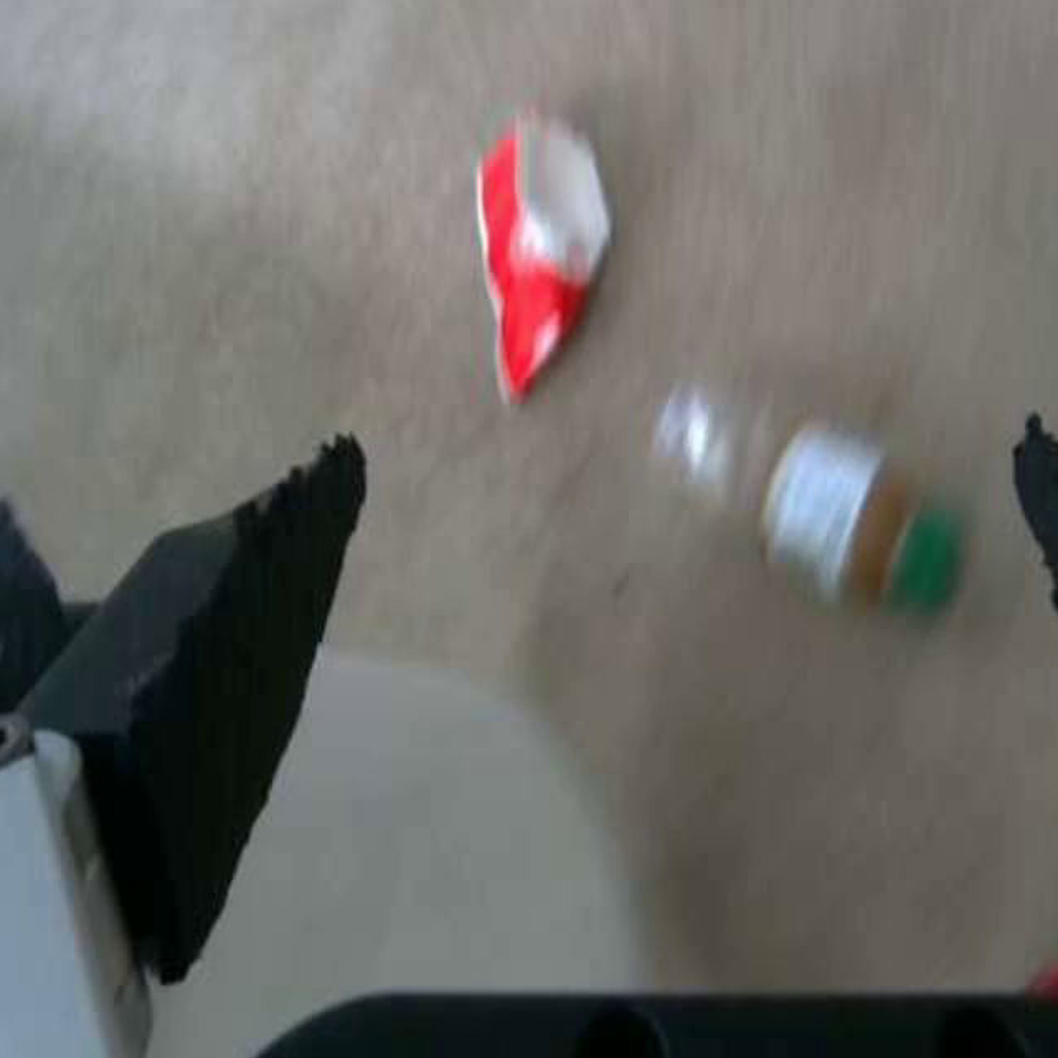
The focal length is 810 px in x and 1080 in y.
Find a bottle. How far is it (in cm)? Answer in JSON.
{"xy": [836, 514], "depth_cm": 38.7}
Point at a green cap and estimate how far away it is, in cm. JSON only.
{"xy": [923, 575], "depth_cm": 37.8}
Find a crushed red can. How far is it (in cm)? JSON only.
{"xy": [538, 184], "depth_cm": 53.4}
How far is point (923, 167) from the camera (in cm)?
44.0
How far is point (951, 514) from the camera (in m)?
0.397
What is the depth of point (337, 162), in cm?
74.8
